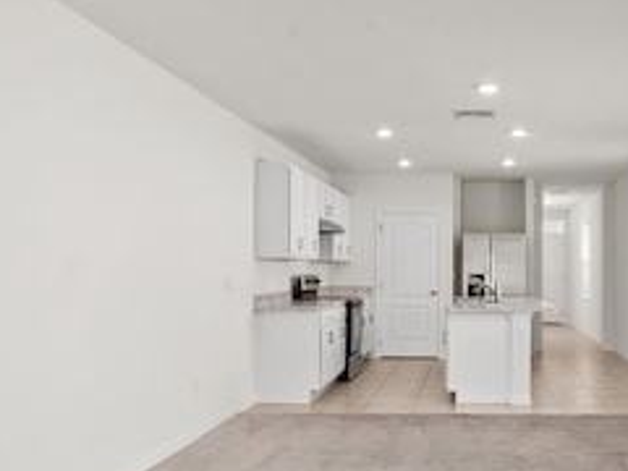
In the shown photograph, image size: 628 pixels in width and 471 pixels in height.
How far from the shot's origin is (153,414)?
4635 millimetres

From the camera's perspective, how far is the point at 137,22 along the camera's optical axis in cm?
398

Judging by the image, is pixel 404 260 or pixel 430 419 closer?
pixel 430 419

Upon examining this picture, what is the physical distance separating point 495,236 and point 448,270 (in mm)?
1448

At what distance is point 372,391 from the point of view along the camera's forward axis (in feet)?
22.9

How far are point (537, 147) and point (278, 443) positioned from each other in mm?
4164

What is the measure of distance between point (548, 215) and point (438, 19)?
12005 mm

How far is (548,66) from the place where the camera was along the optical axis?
166 inches

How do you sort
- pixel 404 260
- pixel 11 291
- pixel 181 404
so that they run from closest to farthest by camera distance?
pixel 11 291 < pixel 181 404 < pixel 404 260

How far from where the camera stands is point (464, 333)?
6268 millimetres

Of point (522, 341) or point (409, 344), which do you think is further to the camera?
point (409, 344)

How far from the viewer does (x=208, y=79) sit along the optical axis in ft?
16.7

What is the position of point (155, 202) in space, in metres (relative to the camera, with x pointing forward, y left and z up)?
(4.75, 0.94, 0.20)

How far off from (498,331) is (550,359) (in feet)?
10.5

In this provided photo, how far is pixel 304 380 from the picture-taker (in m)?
6.48

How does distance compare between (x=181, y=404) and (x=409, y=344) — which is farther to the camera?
(x=409, y=344)

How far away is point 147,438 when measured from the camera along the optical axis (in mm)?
4558

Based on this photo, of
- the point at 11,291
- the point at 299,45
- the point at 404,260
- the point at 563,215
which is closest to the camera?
the point at 11,291

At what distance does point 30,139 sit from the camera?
354cm

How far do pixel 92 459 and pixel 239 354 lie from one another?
227cm

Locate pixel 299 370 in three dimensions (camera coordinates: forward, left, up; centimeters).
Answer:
(651, 6, -127)

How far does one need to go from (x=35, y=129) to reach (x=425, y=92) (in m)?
2.61

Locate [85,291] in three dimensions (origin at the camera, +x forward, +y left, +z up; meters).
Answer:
(3.95, 1.13, -0.31)
